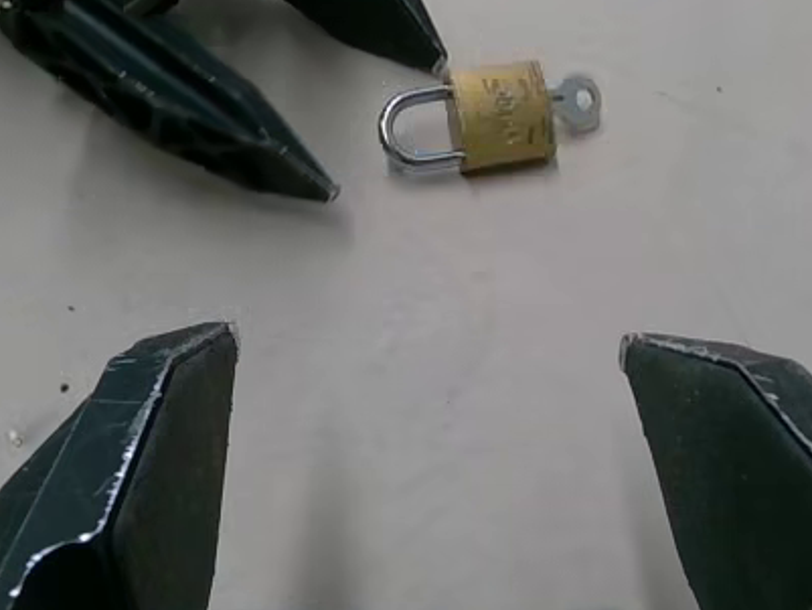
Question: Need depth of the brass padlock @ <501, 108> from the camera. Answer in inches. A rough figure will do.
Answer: 8 inches

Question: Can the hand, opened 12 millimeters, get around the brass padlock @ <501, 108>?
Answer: No

